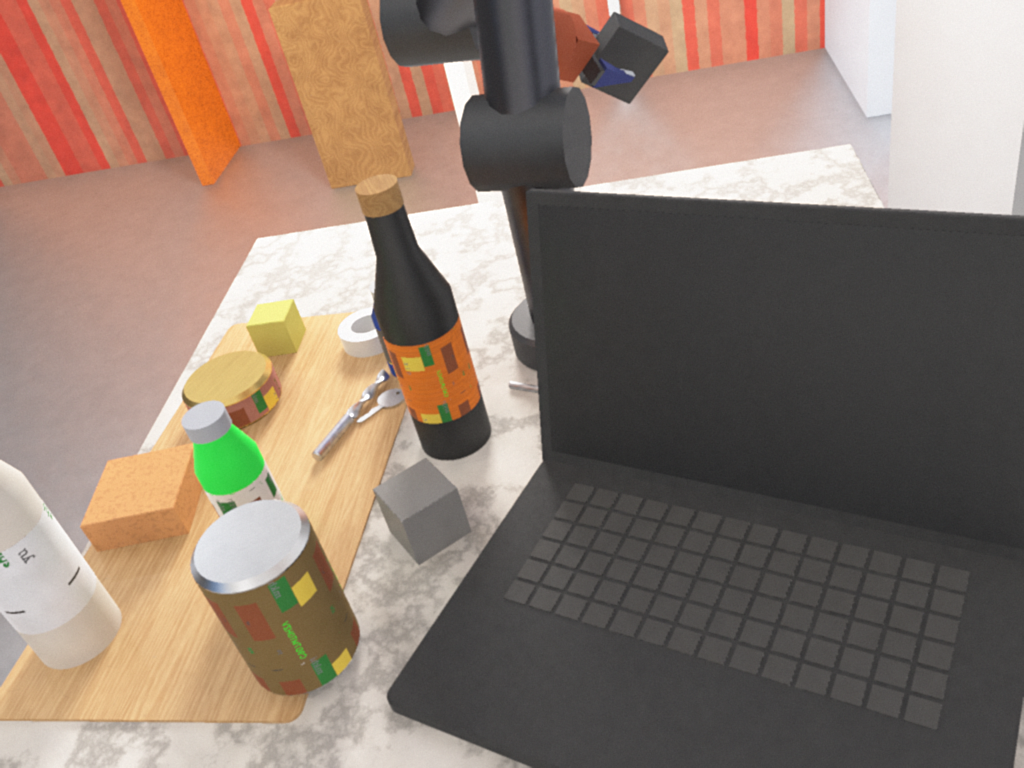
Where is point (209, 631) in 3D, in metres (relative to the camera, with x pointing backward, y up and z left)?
(-0.657, -0.174, 0.213)

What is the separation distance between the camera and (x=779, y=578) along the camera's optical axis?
22.84 inches

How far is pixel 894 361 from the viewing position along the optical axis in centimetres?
54.8

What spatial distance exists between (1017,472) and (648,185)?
604 mm

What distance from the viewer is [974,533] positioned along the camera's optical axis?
1.846 feet

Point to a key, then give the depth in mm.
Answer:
(385, 402), 823 mm

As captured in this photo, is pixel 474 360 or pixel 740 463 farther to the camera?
pixel 474 360

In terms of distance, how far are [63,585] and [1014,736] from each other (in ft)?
1.900

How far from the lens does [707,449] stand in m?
0.635

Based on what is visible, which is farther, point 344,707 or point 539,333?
point 539,333

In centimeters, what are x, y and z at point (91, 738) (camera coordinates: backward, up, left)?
(-60.8, -23.1, 27.4)

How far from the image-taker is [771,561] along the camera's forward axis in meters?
0.592

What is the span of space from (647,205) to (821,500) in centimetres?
22.2

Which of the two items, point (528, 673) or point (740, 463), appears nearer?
point (528, 673)

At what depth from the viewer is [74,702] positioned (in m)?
0.631

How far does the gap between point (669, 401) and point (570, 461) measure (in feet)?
0.333

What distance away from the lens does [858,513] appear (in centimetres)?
59.6

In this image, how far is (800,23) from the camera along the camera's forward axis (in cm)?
359.1
